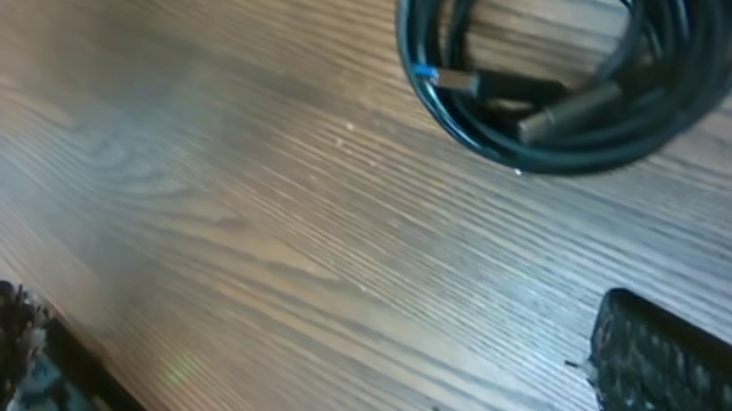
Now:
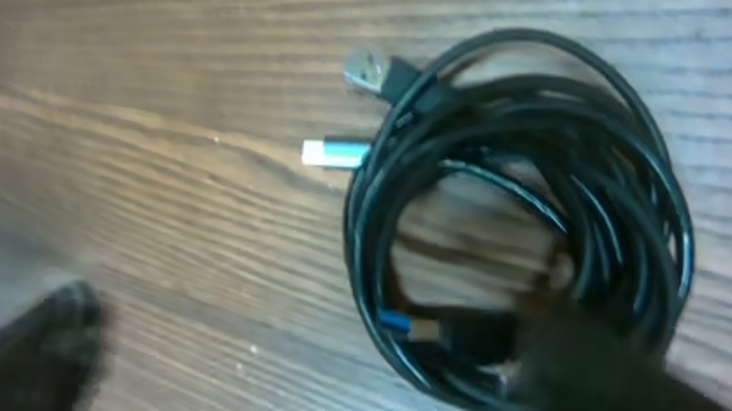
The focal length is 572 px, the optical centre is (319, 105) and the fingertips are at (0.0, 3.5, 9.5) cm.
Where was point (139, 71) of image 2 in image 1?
out of view
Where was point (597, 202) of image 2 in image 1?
out of view
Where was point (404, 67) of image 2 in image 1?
out of view
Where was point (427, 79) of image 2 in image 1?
out of view
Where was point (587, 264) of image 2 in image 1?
[637, 30]
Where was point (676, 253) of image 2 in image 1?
out of view
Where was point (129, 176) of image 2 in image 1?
out of view
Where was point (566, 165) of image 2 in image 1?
out of view
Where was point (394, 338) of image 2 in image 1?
[427, 89]
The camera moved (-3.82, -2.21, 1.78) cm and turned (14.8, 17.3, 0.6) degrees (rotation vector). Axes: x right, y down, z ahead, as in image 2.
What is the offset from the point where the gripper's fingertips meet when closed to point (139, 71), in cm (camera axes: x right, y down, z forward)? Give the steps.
In image 1: out of view, so can't triangulate
Depth by eye ≈ 26.3 cm
Right of the camera = (x − centre x) × depth / focal length = (139 − 319) × 26.3 / 572 = -8.3 cm
Down from the camera = (y − centre y) × depth / focal length = (71 − 105) × 26.3 / 572 = -1.6 cm
Offset = (right, down, depth) − fingertips = (-8.3, -1.6, 26.3) − (0.0, 3.5, 9.5) = (-8.3, -5.1, 16.8) cm
Between the fingers? no
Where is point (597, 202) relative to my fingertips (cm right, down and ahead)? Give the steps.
In image 1: out of view, so can't triangulate
Depth by eye ≈ 16.5 cm
Right of the camera = (x − centre x) × depth / focal length = (597 − 319) × 16.5 / 572 = 8.0 cm
Down from the camera = (y − centre y) × depth / focal length = (202 − 105) × 16.5 / 572 = 2.8 cm
Offset = (right, down, depth) − fingertips = (8.0, 2.8, 16.5) − (0.0, 3.5, 9.5) = (8.0, -0.7, 7.0) cm
Between the fingers? no
